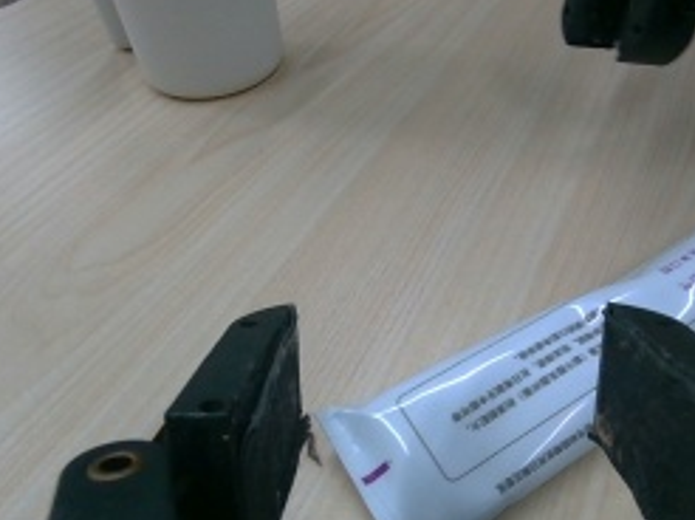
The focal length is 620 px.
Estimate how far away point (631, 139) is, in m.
0.245
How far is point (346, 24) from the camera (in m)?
0.335
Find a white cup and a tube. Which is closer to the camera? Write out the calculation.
White cup: at (199, 15), depth ≈ 25.6 cm
Tube: at (453, 445), depth ≈ 14.4 cm
Compare the depths: 14.4 < 25.6
Answer: tube
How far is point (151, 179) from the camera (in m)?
0.245
